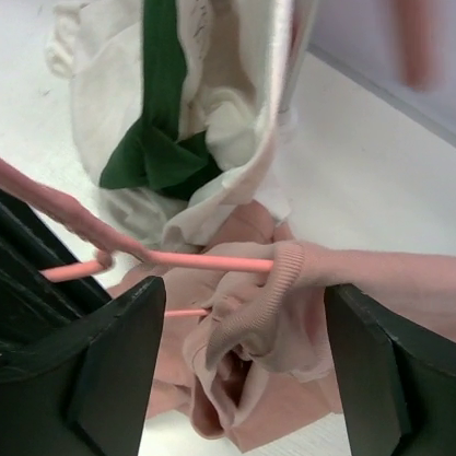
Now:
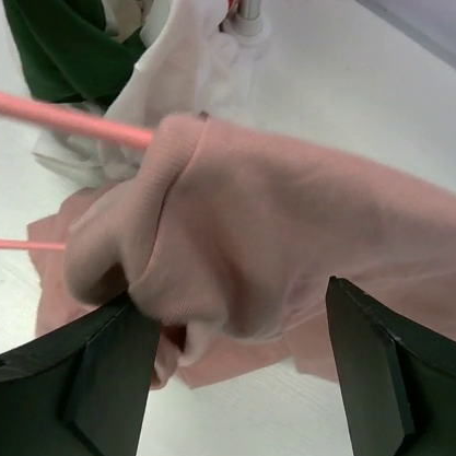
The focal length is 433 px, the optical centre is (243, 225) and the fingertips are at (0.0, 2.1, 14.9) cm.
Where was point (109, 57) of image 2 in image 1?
[188, 167]
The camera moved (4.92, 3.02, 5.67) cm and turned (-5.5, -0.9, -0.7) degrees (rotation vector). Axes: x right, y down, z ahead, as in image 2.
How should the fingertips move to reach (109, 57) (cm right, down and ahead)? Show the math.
In image 1: (188, 167)
Lens distortion: small
Corrected for the turn = (188, 167) rotated by (5.5, 0.9, 0.7) degrees = (195, 124)
Parallax in x = 195 - 109 = 86 px
Pixels from centre = 195 - 243 = -48 px
Depth = (focal length · move right - pixels from centre · move ahead) / parallax = (433 · 4.92 - (-48) · 5.67) / 86 = (2130.36 - (-272.16)) / 86 = 2402.52 / 86 = 27.9 cm
Right of the camera ≈ -8.7 cm
Down from the camera ≈ -11.0 cm
Offset = (right, down, depth) - fingertips = (-8.7, -11.0, 27.9) - (0.0, 2.1, 14.9) = (-8.7, -13.1, 13.0) cm
Between the fingers? no
